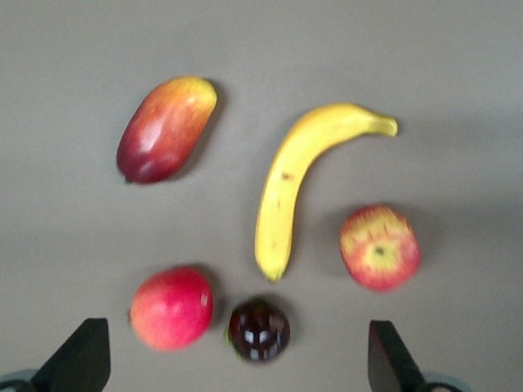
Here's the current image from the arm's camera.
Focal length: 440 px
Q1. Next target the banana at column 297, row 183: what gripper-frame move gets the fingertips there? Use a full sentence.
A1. Relative to the jaws and in their own frame, the banana at column 297, row 183 is 3.8 centimetres right, 3.5 centimetres up and 24.4 centimetres forward.

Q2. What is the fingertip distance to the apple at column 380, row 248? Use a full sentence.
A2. The separation between the fingertips and the apple at column 380, row 248 measures 23.2 centimetres.

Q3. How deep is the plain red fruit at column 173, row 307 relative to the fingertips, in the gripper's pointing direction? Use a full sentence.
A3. Ignoring sideways offset, the plain red fruit at column 173, row 307 is ahead of the fingertips along the gripper's pointing direction by 23.6 centimetres.

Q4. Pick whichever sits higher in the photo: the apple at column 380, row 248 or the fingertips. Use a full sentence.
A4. In the photo, the apple at column 380, row 248 appears higher than the fingertips.

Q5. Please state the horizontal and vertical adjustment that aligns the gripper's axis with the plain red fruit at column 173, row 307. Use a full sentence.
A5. Aligning the claw with the plain red fruit at column 173, row 307 in the gripper frame takes 7.6 centimetres left and 8.0 centimetres down.

